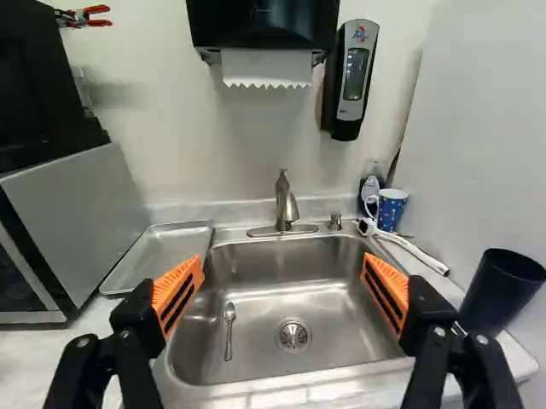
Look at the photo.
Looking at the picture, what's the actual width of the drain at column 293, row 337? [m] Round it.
0.10 m

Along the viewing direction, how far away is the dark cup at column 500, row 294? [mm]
332 mm

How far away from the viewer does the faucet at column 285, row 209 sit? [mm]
499 mm

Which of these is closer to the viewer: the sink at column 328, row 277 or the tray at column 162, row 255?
The tray

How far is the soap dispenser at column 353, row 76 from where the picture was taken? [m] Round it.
0.55 m

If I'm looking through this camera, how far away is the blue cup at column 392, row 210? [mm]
674 mm

